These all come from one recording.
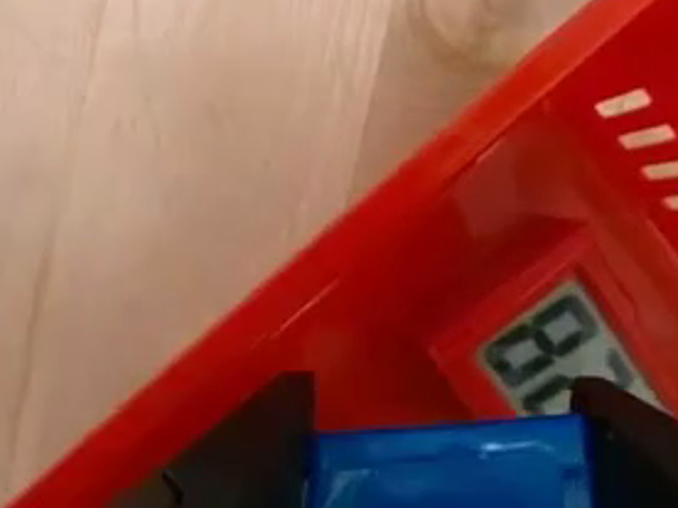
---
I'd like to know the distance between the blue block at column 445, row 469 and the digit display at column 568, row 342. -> roughly 5.5 cm
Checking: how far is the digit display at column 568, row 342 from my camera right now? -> It's about 12.8 cm away.
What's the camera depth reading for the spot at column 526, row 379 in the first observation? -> Roughly 12.8 cm from the viewpoint.
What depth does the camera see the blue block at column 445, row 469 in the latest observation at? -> I'd estimate 8.1 cm.
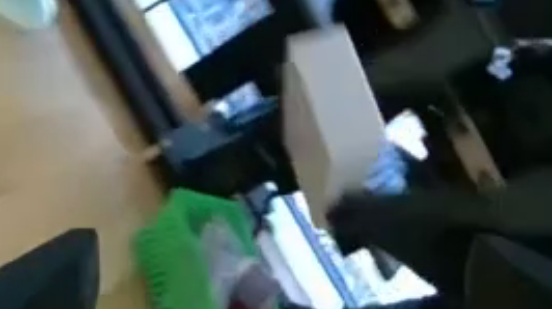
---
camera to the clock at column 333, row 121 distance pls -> The camera is 17.1 cm from the clock at column 333, row 121.
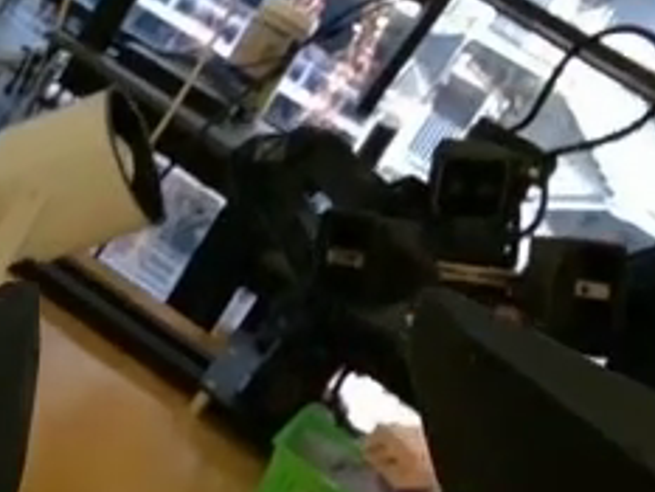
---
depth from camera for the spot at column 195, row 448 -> 69.0 cm, roughly.
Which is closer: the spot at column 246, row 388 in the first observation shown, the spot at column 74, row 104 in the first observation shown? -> It looks like the spot at column 246, row 388 in the first observation shown is nearer.
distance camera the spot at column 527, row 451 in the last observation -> About 8.7 cm.
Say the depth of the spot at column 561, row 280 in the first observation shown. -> Its depth is about 12.8 cm.
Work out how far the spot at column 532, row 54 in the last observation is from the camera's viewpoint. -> Its depth is about 349.7 cm.
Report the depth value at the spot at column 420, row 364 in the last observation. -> About 11.0 cm from the camera.
